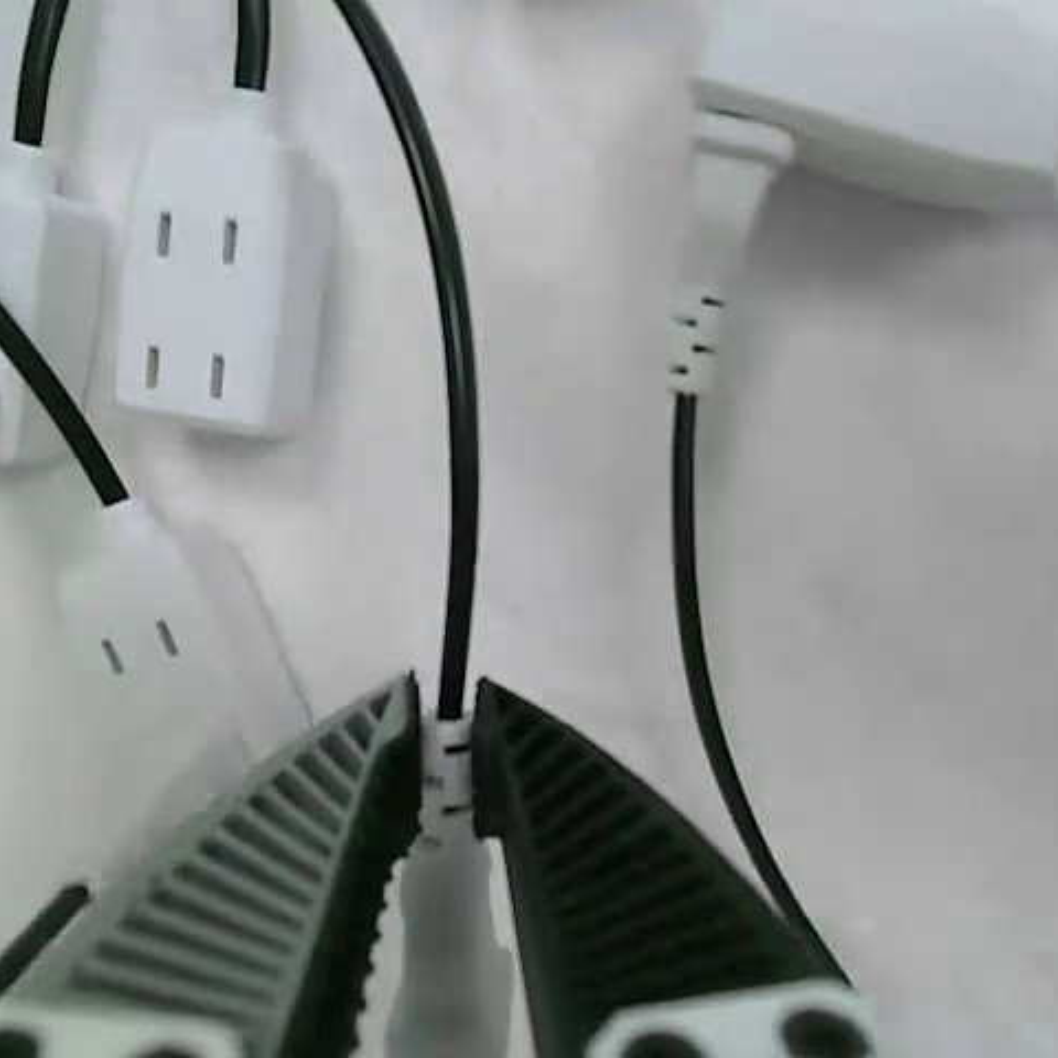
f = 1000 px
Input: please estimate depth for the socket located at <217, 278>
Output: 14.8 centimeters.
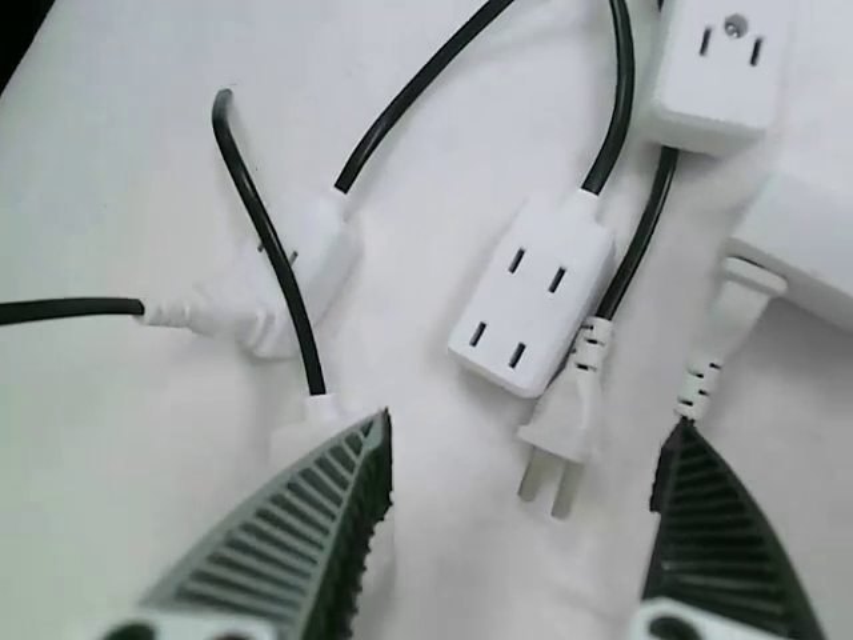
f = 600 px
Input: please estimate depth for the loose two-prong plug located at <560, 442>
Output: 15.2 centimeters.
